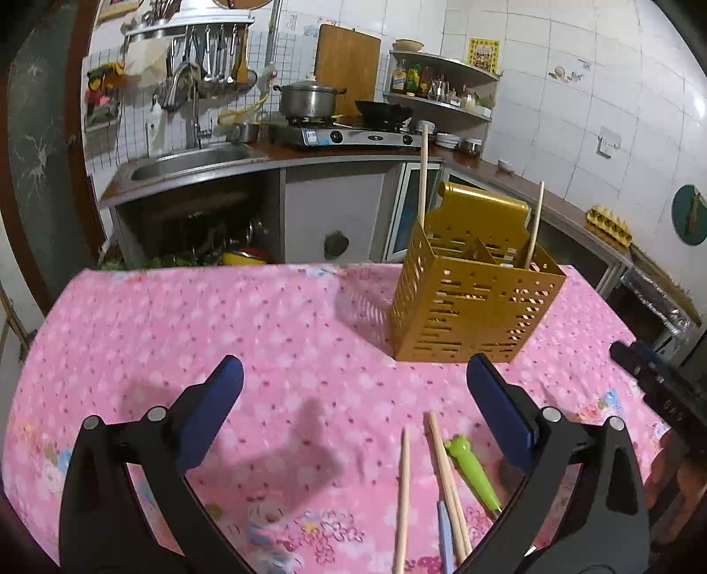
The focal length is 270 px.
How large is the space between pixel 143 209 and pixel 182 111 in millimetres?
601

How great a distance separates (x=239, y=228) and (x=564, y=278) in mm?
1283

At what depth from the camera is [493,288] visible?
211 millimetres

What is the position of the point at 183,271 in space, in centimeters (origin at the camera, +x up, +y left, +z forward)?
(1.4, 23.8, 33.1)

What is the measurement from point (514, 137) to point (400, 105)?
2.821 feet

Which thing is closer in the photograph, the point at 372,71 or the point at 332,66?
the point at 332,66

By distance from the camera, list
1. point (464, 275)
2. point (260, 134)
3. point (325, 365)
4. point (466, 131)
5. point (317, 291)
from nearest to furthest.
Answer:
point (464, 275) < point (325, 365) < point (317, 291) < point (260, 134) < point (466, 131)

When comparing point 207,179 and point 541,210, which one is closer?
point 207,179

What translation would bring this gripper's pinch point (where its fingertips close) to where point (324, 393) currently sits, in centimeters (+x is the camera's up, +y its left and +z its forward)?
(-6.5, 2.5, 9.8)

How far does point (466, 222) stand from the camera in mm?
254

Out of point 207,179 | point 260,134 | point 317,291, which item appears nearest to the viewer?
point 317,291

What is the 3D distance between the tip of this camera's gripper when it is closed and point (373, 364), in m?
0.142

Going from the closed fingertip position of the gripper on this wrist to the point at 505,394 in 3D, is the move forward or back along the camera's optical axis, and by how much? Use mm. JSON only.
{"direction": "back", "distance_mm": 55}

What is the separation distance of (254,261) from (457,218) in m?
0.916

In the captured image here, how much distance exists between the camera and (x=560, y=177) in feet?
4.039

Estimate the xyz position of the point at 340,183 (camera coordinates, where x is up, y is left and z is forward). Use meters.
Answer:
(0.404, 0.051, 1.077)

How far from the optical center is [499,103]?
134.3 centimetres

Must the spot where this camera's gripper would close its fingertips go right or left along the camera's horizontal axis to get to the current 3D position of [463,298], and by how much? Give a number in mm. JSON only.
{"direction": "right", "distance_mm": 94}

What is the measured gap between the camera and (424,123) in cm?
157.8

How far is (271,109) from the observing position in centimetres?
114.1

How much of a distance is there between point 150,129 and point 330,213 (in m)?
0.923

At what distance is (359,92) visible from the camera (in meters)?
1.351

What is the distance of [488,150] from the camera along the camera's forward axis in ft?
5.122

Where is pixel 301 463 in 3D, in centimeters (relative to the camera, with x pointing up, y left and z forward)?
(-14.1, 4.0, 17.4)

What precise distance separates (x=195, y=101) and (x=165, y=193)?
1.588 feet

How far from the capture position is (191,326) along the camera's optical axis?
26.2cm

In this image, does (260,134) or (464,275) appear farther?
(260,134)
